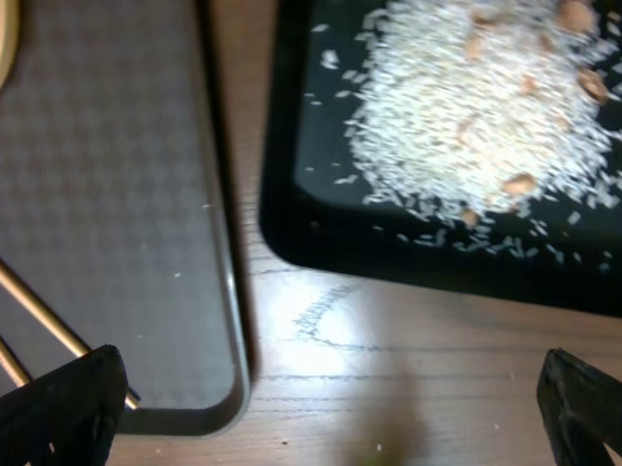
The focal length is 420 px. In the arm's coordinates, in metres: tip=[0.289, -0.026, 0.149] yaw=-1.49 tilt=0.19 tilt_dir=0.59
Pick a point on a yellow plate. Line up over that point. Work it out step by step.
Yellow plate: pixel (0, 20)
Going straight down, the gripper lands at: (352, 219)
Offset right in the picture ≈ -0.184 m
Offset up in the picture ≈ 0.107 m
Picture right, in the arm's axes = (cos(yaw), sin(yaw)) = (cos(-1.49), sin(-1.49)) = (0.081, -0.997)
Picture up, in the arm's axes = (-sin(yaw), cos(yaw)) = (0.997, 0.081)
Move = offset right · picture right + offset up · picture up = -0.184 · (0.081, -0.997) + 0.107 · (0.997, 0.081) = (0.092, 0.192) m
Goal = tip + move = (0.289, -0.026) + (0.092, 0.192) = (0.381, 0.166) m
Distance to move = √(0.092² + 0.192²) = 0.213 m
Lined up before moving (within 0.02 m)? 0.213 ≥ 0.02, so no
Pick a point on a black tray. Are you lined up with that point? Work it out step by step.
Black tray: pixel (328, 233)
Going straight down, the gripper lands at: (352, 219)
Offset right in the picture ≈ -0.014 m
Offset up in the picture ≈ -0.009 m
Picture right, in the arm's axes = (cos(yaw), sin(yaw)) = (cos(-1.49), sin(-1.49)) = (0.081, -0.997)
Picture up, in the arm's axes = (-sin(yaw), cos(yaw)) = (0.997, 0.081)
Move = offset right · picture right + offset up · picture up = -0.014 · (0.081, -0.997) + (-0.009) · (0.997, 0.081) = (-0.010, 0.013) m
Goal = tip + move = (0.289, -0.026) + (-0.010, 0.013) = (0.279, -0.013) m
Distance to move = √((-0.010)² + 0.013²) = 0.016 m
Lined up (within 0.02 m)? 0.016 < 0.02, so yes
